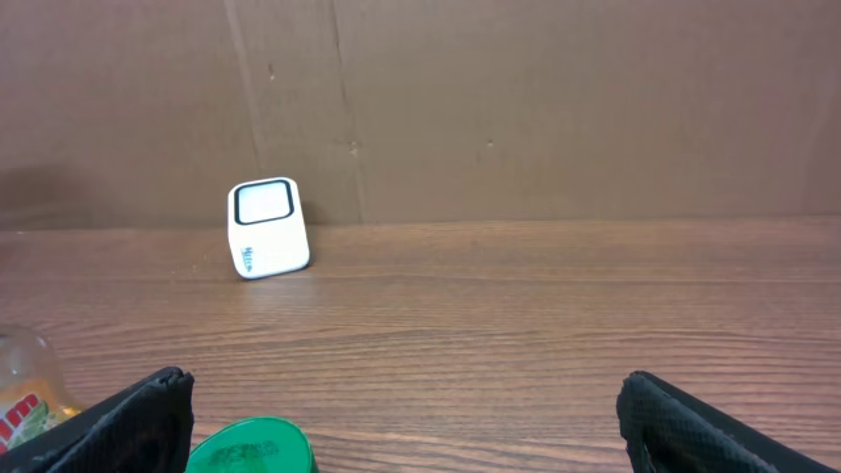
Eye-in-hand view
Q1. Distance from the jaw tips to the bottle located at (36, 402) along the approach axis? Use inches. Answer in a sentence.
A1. The approach depth from the fingertips to the bottle located at (36, 402) is about 3.8 inches.

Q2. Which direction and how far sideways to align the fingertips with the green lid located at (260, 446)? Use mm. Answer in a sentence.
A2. In the left-right direction, the green lid located at (260, 446) is displaced from the claw by 77 millimetres to the left.

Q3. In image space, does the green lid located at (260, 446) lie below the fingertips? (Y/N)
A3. Y.

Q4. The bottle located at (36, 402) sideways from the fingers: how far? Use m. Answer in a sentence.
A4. Taken left-right from the claw, the bottle located at (36, 402) is located 0.205 metres to the left.

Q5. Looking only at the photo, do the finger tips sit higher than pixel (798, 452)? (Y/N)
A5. Y.

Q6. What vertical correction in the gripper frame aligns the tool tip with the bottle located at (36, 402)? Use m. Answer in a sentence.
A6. The gripper's vertical error to the bottle located at (36, 402), expressed in its own frame, is 0.105 metres down.

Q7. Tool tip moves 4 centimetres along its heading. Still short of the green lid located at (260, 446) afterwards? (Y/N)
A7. Y

